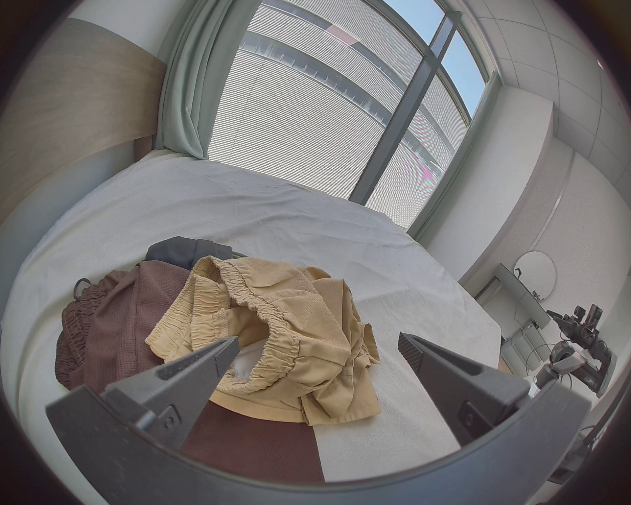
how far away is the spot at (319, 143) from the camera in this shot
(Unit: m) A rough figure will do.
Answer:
~1.14 metres
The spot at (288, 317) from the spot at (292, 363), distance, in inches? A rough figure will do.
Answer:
~2 inches
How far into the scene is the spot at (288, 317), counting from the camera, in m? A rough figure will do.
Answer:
~0.16 metres
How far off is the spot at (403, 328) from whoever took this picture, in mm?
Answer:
~386 millimetres
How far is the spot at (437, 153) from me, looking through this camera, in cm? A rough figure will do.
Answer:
~146 centimetres
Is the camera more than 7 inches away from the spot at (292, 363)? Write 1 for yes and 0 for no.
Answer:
0
